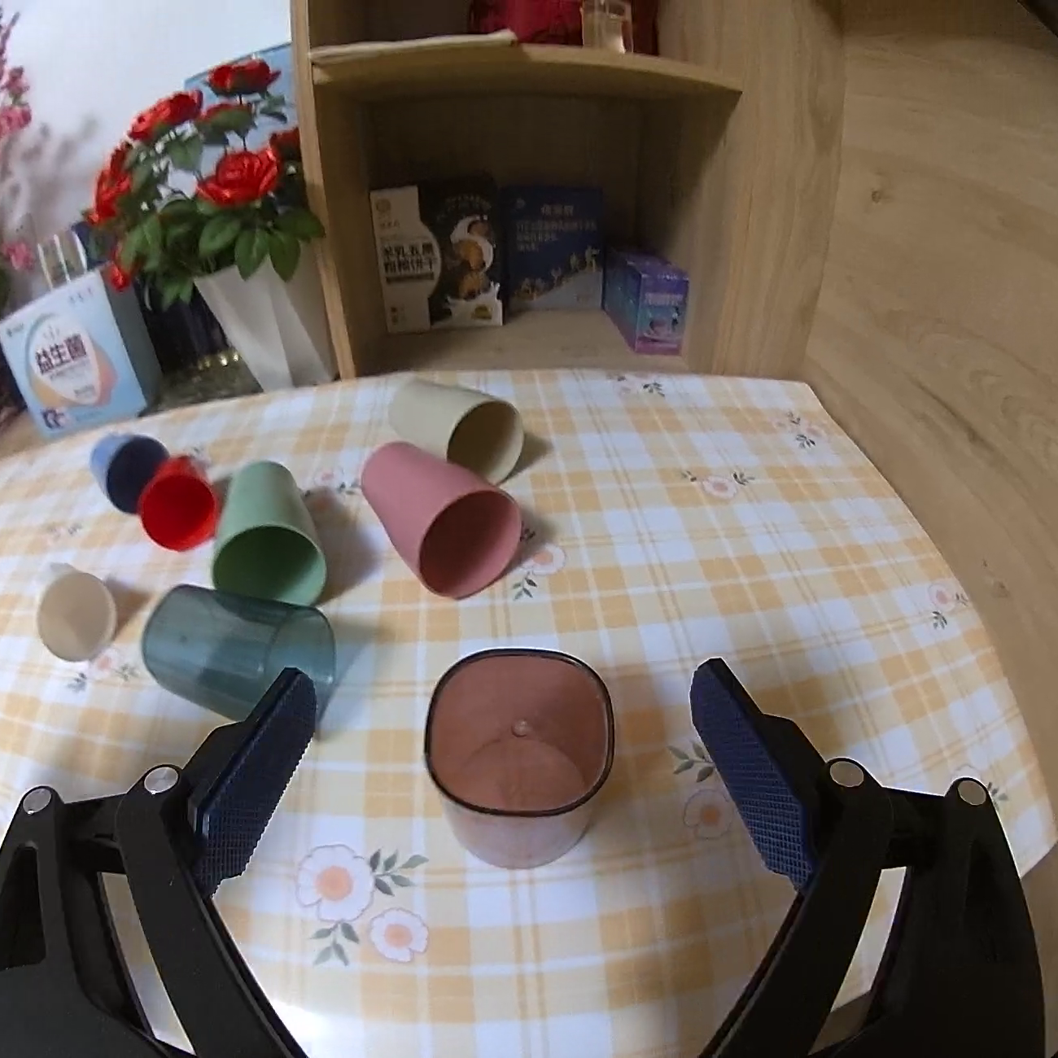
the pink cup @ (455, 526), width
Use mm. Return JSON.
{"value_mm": 62}

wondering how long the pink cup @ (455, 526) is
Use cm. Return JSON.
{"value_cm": 11.4}

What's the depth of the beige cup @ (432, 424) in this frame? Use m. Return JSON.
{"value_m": 0.345}

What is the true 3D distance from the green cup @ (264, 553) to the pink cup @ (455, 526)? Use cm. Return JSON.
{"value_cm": 13.1}

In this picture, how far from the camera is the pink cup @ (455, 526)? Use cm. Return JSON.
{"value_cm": 32.7}

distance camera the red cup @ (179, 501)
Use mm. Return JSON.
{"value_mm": 340}

